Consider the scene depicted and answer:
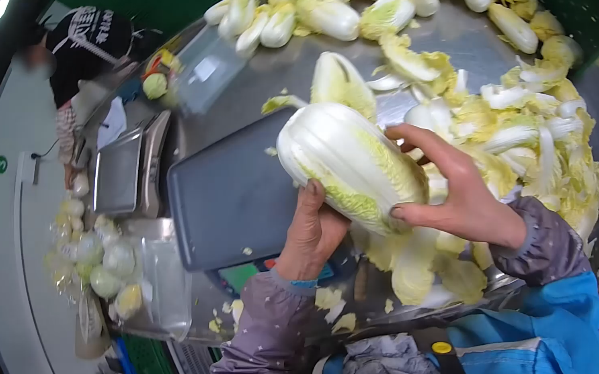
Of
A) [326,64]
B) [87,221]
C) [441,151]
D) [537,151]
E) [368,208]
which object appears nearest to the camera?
[441,151]

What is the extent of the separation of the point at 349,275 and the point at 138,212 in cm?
59.9

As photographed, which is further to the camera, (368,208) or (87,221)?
(87,221)

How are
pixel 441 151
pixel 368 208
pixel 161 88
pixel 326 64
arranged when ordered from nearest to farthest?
pixel 441 151 → pixel 368 208 → pixel 326 64 → pixel 161 88

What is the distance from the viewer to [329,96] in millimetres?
490

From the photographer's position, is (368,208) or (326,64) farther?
(326,64)

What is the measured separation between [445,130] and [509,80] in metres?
0.22

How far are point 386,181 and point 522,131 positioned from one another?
1.295ft

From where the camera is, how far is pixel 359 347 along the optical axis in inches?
9.35

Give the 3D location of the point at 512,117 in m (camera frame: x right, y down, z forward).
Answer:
(0.446, -0.153, 0.360)

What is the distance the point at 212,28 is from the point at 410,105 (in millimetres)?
737

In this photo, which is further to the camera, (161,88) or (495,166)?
(161,88)

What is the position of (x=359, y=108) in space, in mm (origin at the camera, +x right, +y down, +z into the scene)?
(121, -160, 473)

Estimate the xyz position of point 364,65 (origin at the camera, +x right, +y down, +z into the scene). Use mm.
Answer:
(188, -360, 643)

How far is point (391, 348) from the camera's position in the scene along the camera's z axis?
0.23 m

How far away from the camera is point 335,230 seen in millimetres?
277

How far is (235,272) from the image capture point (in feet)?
1.58

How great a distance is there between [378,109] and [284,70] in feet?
0.95

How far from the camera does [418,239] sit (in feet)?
1.13

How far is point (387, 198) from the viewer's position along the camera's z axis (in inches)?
8.76

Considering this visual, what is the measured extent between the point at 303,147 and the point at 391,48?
458mm

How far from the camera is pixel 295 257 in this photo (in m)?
0.26

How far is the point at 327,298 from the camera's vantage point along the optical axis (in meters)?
0.47
